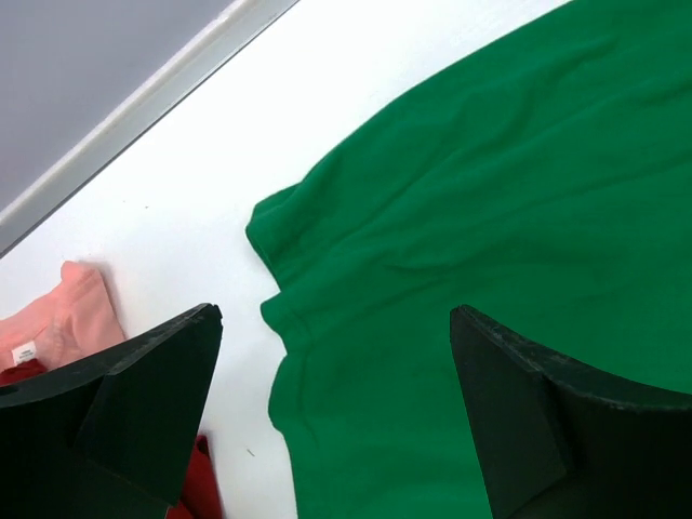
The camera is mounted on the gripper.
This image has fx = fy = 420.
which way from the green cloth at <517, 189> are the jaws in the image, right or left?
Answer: Left
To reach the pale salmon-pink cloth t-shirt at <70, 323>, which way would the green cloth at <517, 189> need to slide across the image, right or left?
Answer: Left
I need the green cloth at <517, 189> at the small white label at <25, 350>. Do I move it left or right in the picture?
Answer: Left
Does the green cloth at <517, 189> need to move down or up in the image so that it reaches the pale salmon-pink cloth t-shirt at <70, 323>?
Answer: Down
